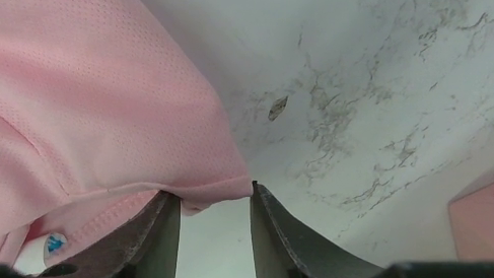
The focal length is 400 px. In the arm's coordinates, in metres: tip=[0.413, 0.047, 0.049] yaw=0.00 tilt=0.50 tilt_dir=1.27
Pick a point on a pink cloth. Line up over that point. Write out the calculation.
Pink cloth: at (51, 107)
Spot straight below the gripper: (213, 192)
Error right in the picture ≈ -0.056 m
Error up in the picture ≈ 0.034 m
Picture right, in the arm's axes = (cos(yaw), sin(yaw)) = (cos(0.00), sin(0.00)) = (1.000, 0.000)
Picture up, in the arm's axes = (-sin(yaw), cos(yaw)) = (0.000, 1.000)
Move = error right × picture right + error up × picture up = -0.056 × (1.000, 0.000) + 0.034 × (0.000, 1.000) = (-0.056, 0.034) m
Goal = tip + move = (0.413, 0.047) + (-0.056, 0.034) = (0.357, 0.081) m
Length of the move = √((-0.056)² + 0.034²) = 0.066 m
Already lined up (within 0.02 m)? 0.066 ≥ 0.02, so no
